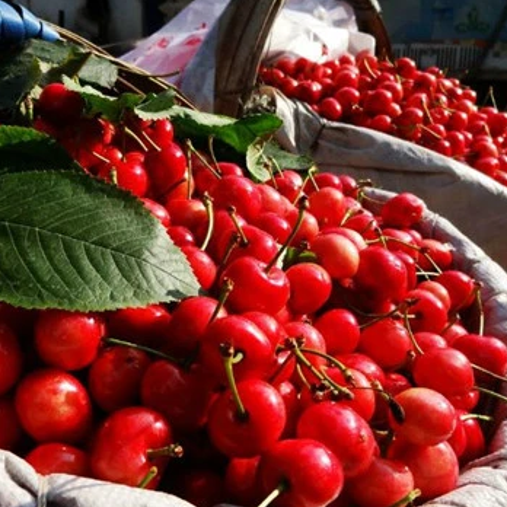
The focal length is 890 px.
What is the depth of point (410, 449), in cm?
26.1
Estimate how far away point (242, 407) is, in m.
0.236
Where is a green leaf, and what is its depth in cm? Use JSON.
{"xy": [53, 242], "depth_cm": 25.3}
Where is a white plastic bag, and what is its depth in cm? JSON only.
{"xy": [289, 29], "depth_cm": 62.3}
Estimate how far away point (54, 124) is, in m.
0.309
